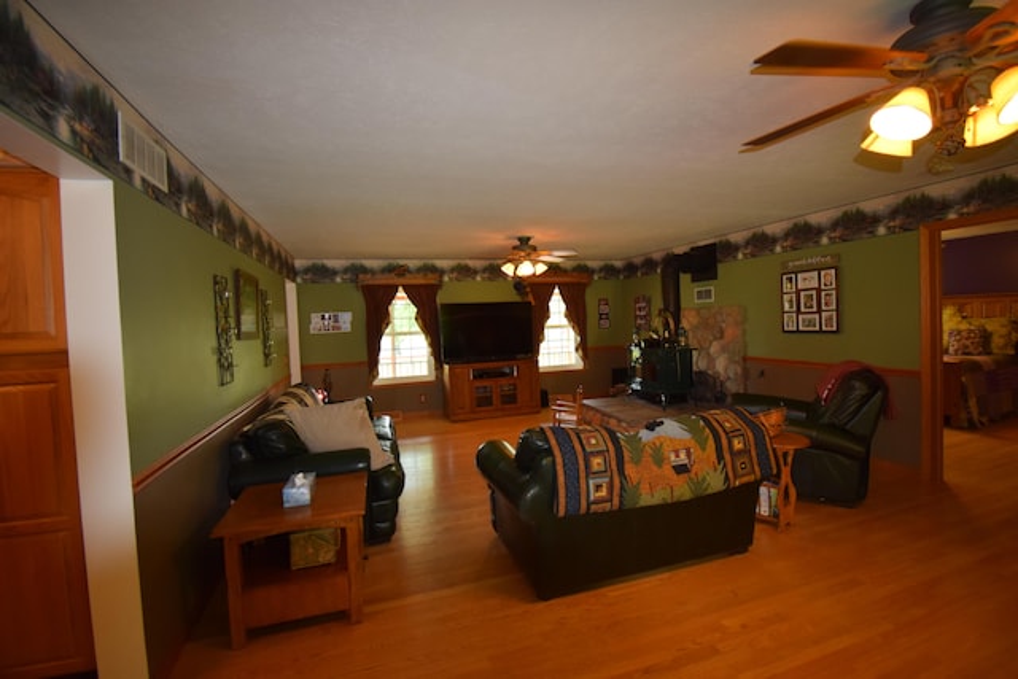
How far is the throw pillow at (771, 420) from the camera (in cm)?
312.2
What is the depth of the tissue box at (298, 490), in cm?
237.3
